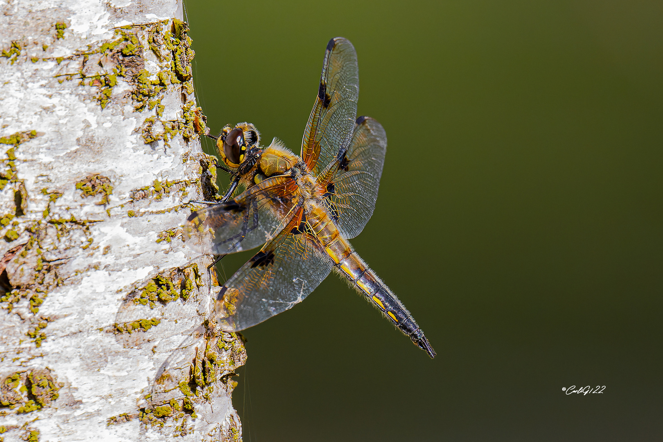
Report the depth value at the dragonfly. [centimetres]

7

